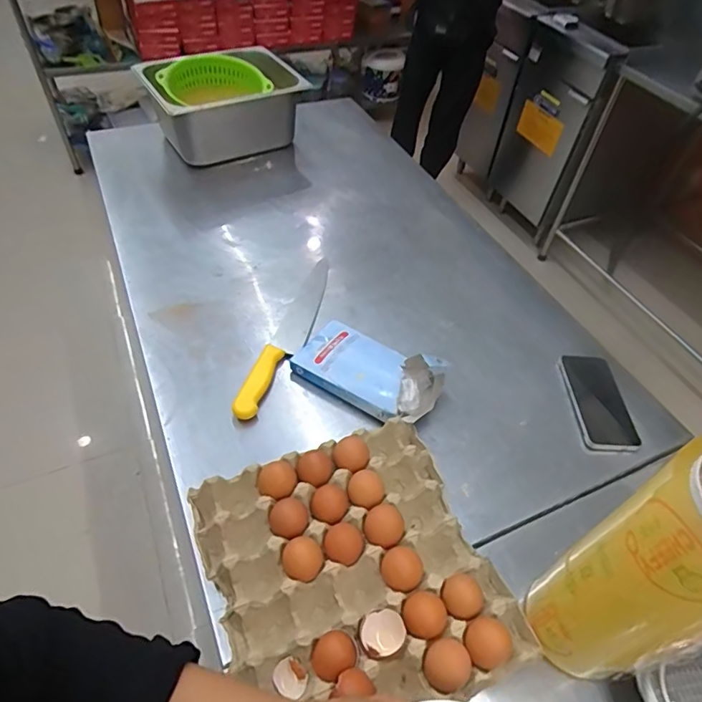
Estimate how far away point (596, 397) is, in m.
0.755
